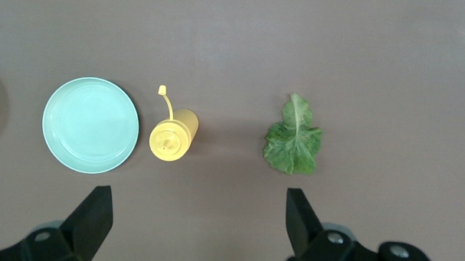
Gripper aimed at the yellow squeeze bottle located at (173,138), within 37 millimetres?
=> no
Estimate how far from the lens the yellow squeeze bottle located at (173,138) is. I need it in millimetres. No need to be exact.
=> I'd say 449 millimetres.
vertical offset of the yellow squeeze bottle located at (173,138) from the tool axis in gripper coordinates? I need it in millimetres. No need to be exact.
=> You'd move 51 millimetres down.
